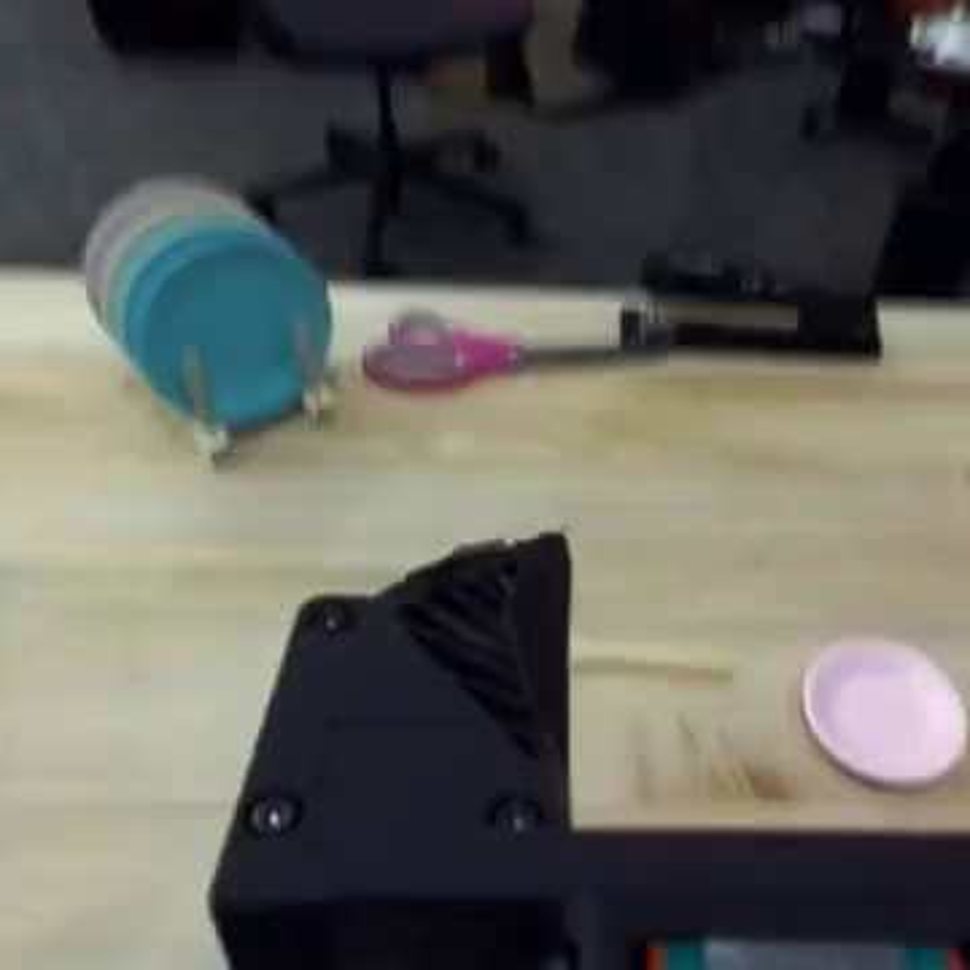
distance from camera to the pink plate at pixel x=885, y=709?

48.4 centimeters, roughly.

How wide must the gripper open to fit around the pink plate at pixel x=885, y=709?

8.0 centimeters wide.

